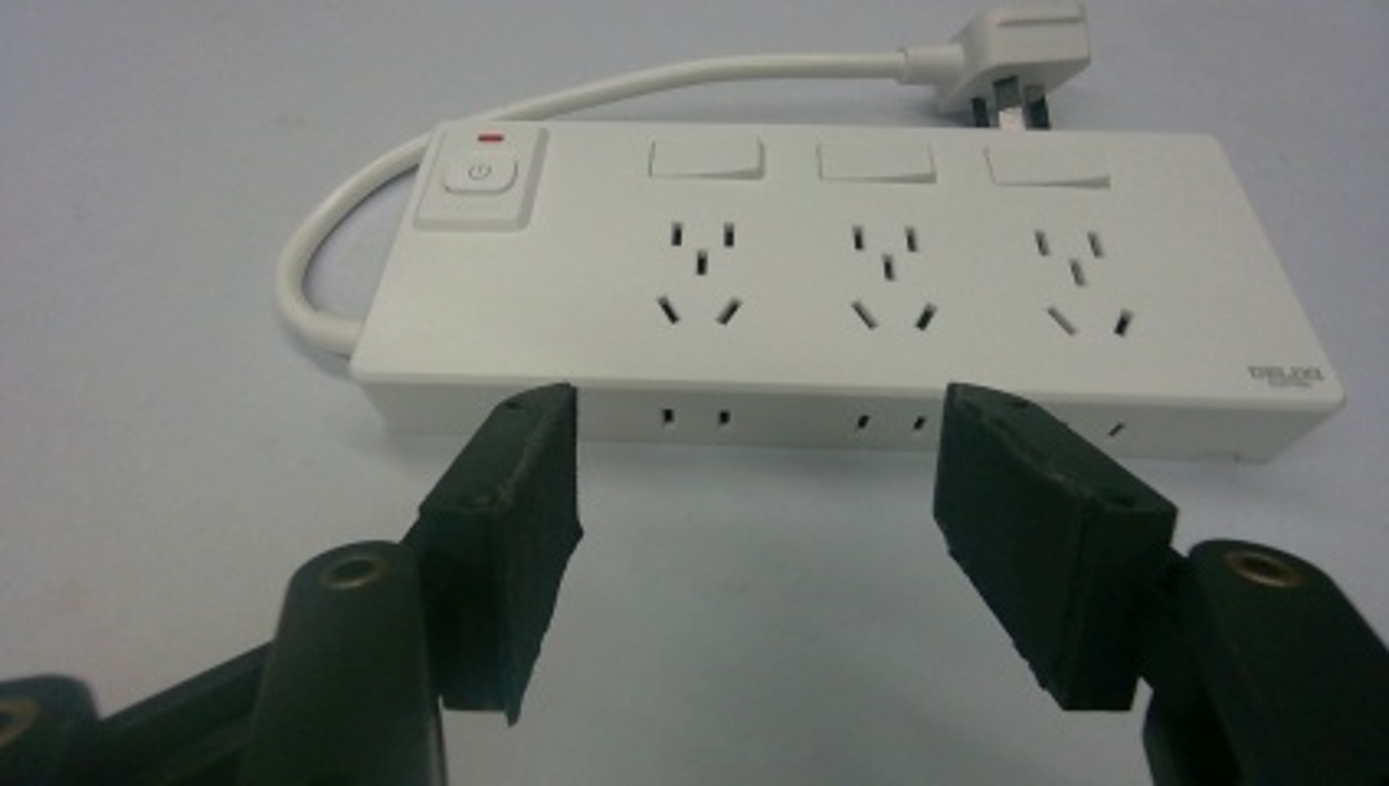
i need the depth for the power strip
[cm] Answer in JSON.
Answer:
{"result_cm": 16.7}
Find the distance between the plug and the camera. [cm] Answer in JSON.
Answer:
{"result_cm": 19.7}
